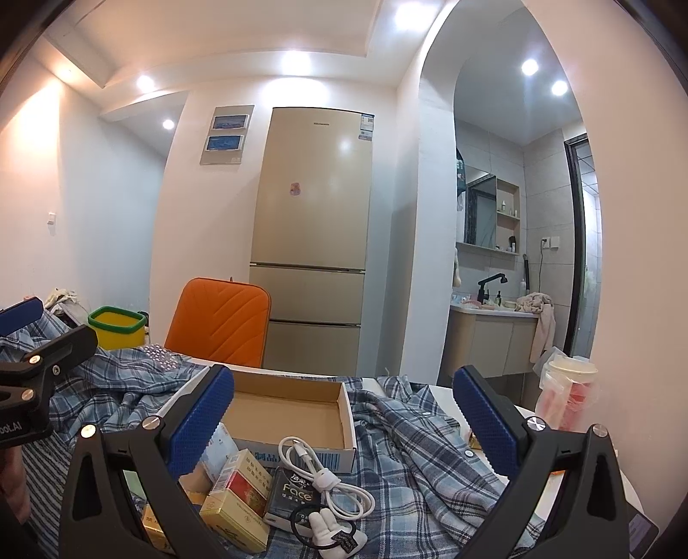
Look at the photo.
- nearer the camera, the spot at <261, 99> or the spot at <342, 472>: The spot at <342, 472>.
- the spot at <394, 128> to the spot at <266, 363> dist: 1.77 meters.
- estimated depth of the spot at <394, 128>: 1.66 meters.
